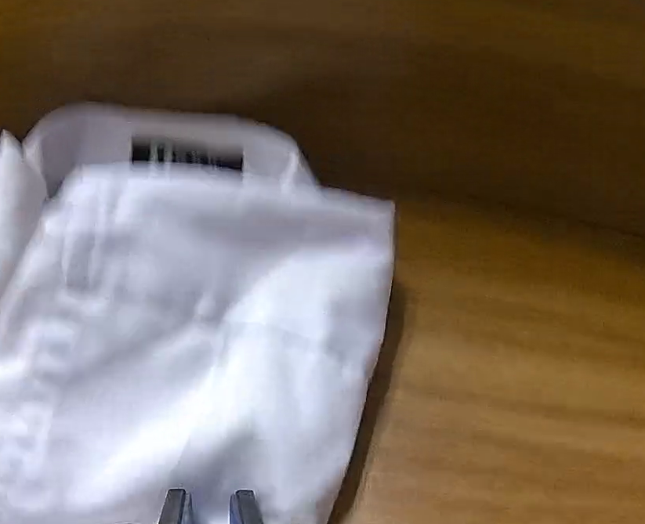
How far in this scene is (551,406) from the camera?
0.223 metres

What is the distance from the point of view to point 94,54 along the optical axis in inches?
9.12

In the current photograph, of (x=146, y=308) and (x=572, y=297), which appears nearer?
(x=146, y=308)

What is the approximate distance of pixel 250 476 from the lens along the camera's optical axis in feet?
0.557

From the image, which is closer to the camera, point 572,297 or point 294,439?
point 294,439

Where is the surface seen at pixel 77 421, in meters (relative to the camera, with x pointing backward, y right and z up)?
(-0.170, -0.079, -0.051)

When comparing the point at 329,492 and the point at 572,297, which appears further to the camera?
the point at 572,297

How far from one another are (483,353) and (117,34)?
8.00 inches

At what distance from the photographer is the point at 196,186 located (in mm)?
203

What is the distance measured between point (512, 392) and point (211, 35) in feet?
0.614

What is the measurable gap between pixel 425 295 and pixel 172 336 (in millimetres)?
119

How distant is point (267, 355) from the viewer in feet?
0.665

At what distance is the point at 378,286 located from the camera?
0.735 ft

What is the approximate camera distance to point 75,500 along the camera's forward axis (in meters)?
0.154

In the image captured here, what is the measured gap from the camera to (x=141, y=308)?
19.0 cm

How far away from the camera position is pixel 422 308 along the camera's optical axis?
25.3cm

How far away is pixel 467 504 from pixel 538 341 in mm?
83

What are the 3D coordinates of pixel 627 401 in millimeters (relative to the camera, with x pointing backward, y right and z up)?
(-224, 136, -54)

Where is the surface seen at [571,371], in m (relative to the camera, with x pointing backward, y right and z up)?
(-0.234, 0.110, -0.043)

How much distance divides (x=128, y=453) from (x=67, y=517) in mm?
28

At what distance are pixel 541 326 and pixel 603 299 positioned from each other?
4.2 centimetres
